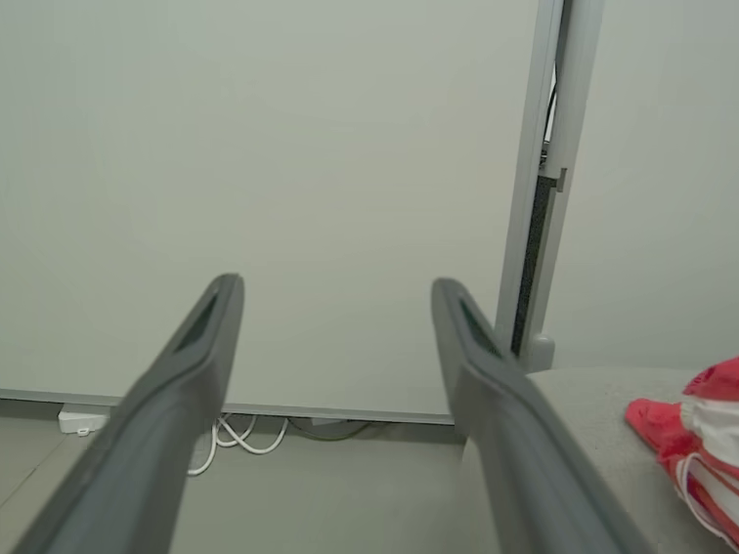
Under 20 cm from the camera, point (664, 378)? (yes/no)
no
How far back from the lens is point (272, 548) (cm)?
67.7
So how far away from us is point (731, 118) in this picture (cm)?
64.6
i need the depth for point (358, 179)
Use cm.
68.8
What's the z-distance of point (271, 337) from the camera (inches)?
31.1
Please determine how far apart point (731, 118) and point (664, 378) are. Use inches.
16.0
